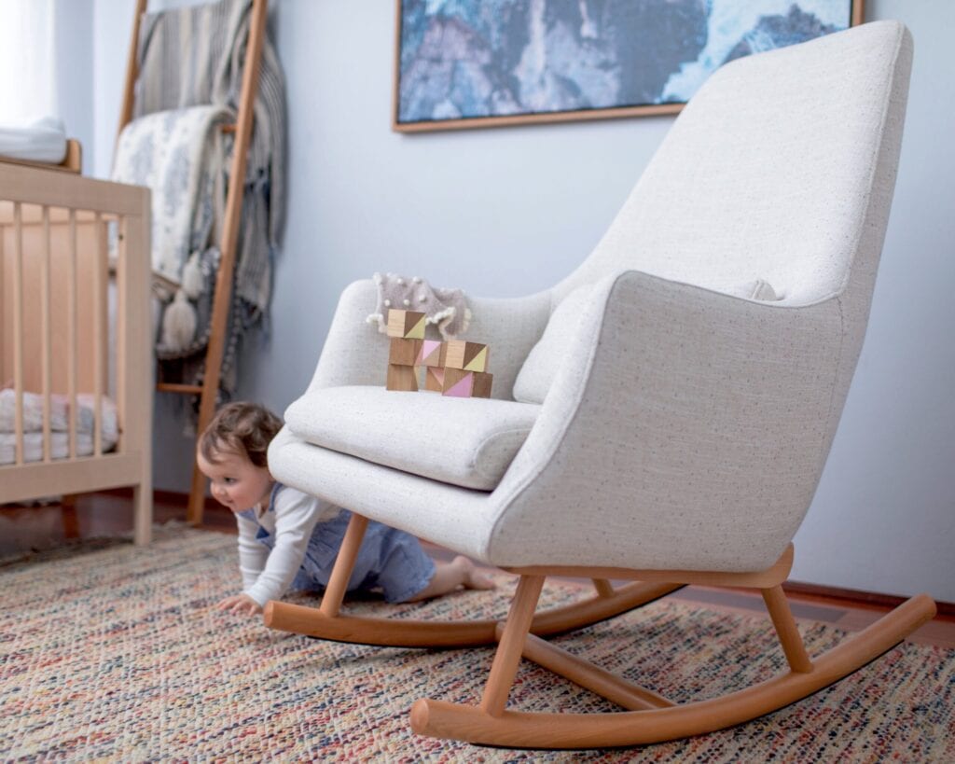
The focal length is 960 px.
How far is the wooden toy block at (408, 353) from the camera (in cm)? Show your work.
Endpoints: (389, 351), (421, 351)
Real size ~ 4.5 cm
Size in pixels = 421 - 389 = 32 px
Depth = focal length * real size / size in pixels = 960 * 4.5 / 32 = 135.0 cm
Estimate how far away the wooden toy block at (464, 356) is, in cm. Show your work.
Endpoints: (445, 355), (488, 355)
Real size ~ 5.8 cm
Size in pixels = 488 - 445 = 43 px
Depth = focal length * real size / size in pixels = 960 * 5.8 / 43 = 129.5 cm
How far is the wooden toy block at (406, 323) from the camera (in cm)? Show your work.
Endpoints: (386, 323), (426, 323)
Real size ~ 5.7 cm
Size in pixels = 426 - 386 = 40 px
Depth = focal length * real size / size in pixels = 960 * 5.7 / 40 = 136.8 cm
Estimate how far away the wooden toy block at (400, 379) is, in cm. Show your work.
Endpoints: (386, 379), (417, 379)
Real size ~ 4.4 cm
Size in pixels = 417 - 386 = 31 px
Depth = focal length * real size / size in pixels = 960 * 4.4 / 31 = 136.3 cm
